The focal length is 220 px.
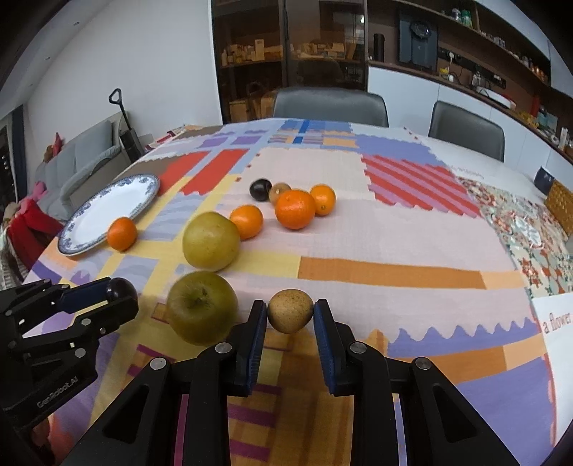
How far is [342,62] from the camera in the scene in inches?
34.85

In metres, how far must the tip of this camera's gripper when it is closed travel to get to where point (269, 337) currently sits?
0.033

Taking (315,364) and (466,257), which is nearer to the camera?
(315,364)

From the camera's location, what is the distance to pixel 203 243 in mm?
159

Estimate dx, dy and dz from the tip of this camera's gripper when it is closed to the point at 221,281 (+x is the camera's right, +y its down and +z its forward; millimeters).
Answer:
(-44, -15, 3)

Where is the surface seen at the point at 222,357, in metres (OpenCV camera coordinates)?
(-0.024, 0.039, 0.068)

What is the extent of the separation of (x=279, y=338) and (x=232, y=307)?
0.041 metres

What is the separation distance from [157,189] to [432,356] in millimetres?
386

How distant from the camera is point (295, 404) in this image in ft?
0.359

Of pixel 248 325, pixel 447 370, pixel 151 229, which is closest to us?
pixel 248 325

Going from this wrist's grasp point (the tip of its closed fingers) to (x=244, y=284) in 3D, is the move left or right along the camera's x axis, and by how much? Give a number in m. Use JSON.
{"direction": "left", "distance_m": 0.039}

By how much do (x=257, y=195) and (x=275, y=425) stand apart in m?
0.228

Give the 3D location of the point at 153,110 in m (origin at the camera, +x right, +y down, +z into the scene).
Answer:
(-1.167, -1.165, 1.348)

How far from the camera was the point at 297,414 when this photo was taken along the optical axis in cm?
10.5

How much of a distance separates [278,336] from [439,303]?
0.135 m

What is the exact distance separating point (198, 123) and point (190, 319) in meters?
1.814

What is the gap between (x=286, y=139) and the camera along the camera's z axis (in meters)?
0.437

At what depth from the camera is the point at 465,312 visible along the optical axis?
0.140m

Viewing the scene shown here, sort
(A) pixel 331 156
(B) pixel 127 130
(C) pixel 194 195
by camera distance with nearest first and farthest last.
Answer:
(C) pixel 194 195
(A) pixel 331 156
(B) pixel 127 130

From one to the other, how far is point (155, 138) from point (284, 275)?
2081 mm

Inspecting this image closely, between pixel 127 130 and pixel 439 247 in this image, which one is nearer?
pixel 439 247

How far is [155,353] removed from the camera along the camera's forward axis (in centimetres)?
12.9

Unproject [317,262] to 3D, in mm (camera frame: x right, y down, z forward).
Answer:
(24, 13, 189)

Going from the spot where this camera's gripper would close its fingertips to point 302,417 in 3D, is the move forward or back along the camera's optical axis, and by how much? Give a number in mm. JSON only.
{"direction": "back", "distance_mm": 26}

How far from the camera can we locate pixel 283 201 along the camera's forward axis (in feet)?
0.667

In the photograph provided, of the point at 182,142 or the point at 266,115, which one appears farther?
the point at 266,115

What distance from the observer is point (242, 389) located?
60 mm
